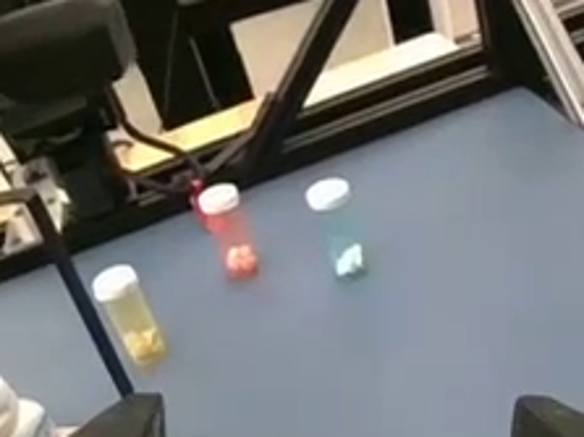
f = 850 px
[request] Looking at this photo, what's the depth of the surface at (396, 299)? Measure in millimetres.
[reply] 525 millimetres
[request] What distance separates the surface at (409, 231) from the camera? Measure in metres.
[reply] 0.586 metres
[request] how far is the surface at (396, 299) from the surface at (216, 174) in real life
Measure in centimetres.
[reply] 23.3 centimetres
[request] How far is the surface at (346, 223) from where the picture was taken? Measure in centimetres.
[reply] 54.9 centimetres
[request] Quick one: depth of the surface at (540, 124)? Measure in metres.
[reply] 0.666 metres
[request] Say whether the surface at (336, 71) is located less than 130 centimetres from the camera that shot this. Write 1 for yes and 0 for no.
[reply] 1
